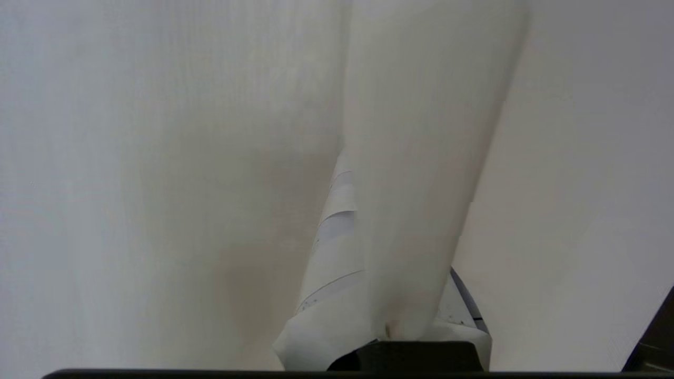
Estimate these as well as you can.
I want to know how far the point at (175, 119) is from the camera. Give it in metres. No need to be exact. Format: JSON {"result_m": 0.22}
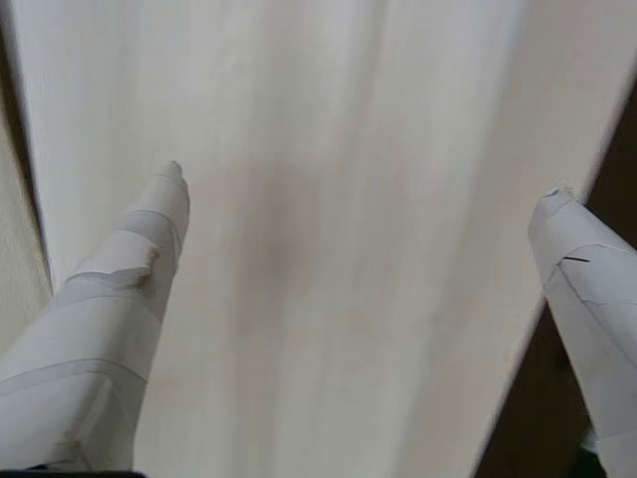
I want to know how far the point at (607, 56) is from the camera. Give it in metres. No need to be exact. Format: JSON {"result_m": 0.34}
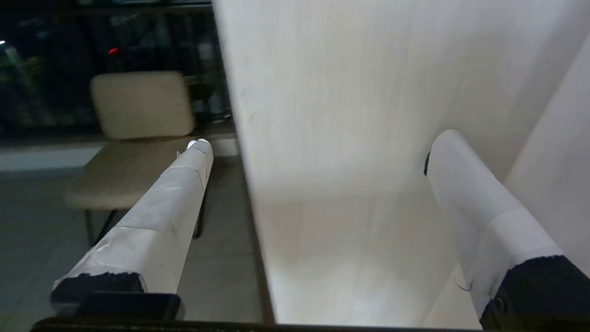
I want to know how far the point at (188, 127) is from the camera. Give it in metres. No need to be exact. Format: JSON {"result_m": 1.93}
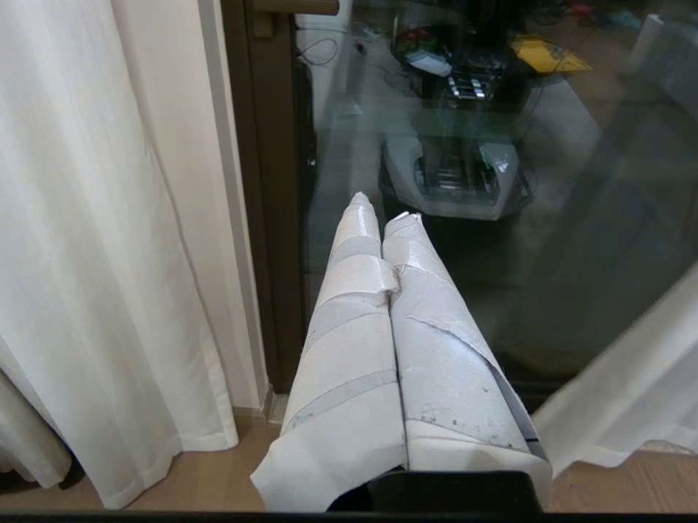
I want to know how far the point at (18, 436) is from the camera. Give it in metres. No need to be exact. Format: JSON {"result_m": 0.98}
